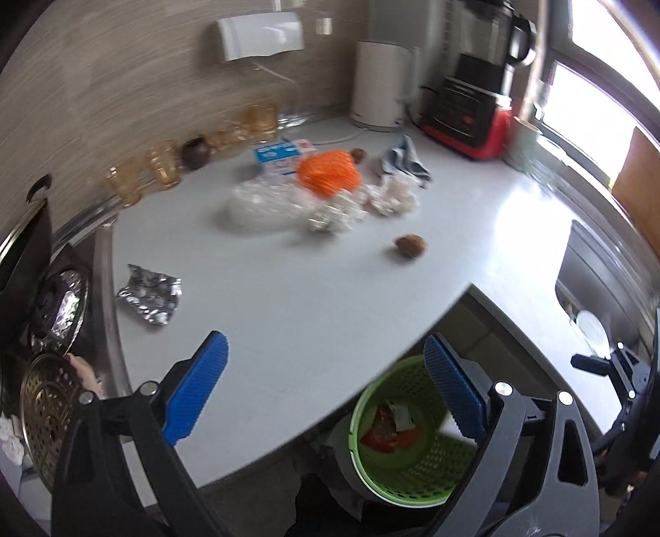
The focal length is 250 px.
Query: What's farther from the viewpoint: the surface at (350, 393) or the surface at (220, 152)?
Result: The surface at (220, 152)
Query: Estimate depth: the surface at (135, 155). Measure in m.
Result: 0.407 m
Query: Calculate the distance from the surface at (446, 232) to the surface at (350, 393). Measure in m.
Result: 0.271 m
